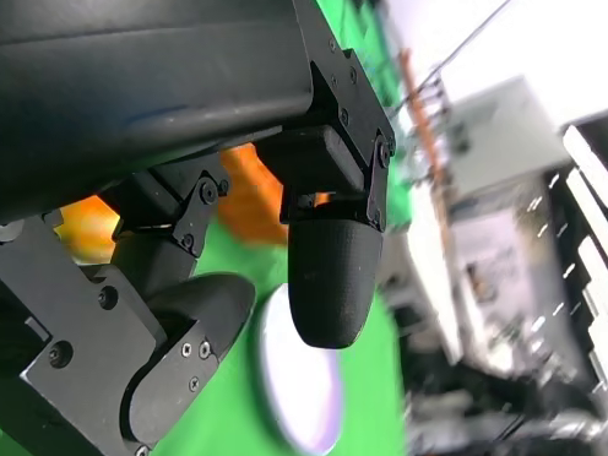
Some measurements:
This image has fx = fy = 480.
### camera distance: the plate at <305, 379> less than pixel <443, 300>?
yes

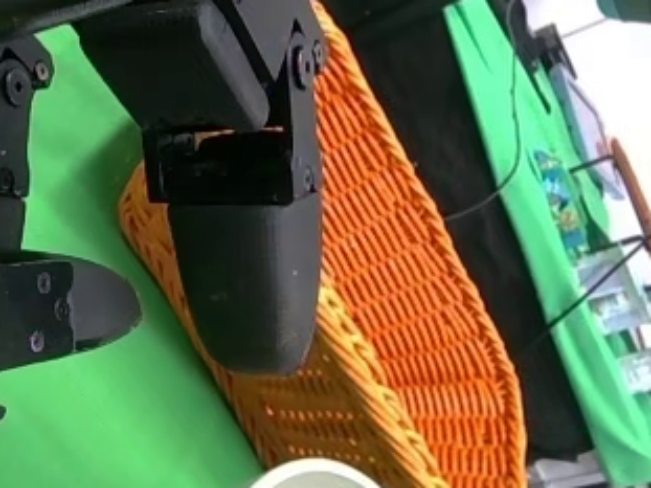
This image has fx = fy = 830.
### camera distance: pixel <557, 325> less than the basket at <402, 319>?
no

